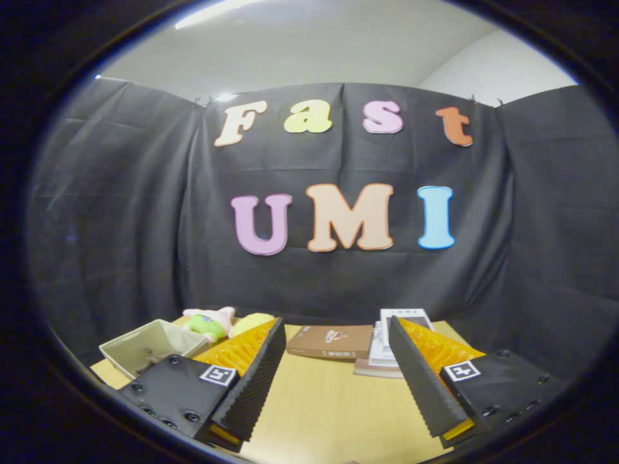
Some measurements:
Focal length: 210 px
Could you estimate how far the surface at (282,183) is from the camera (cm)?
Depth: 96.0 cm.

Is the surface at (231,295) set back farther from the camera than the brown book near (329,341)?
Yes

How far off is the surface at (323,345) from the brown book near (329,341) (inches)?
Straight line: 1.0 in.

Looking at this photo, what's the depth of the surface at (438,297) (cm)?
Roughly 73.9 cm.

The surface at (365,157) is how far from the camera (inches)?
Its depth is about 33.5 in.

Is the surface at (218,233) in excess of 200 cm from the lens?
No

